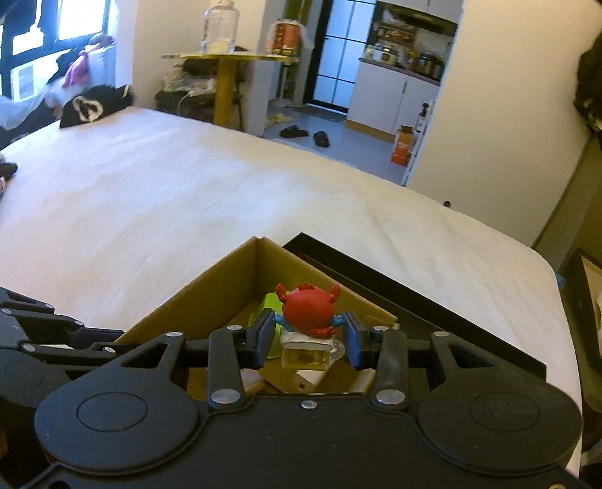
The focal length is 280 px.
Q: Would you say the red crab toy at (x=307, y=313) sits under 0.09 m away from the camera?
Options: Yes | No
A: No
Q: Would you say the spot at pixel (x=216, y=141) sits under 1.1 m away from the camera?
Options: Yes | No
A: Yes
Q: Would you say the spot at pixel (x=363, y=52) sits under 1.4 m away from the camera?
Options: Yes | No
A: No
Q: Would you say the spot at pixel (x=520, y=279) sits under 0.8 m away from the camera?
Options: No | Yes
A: Yes
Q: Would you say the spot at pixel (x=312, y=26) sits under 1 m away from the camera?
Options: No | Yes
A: No
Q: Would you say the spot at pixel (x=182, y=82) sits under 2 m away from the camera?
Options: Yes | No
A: Yes
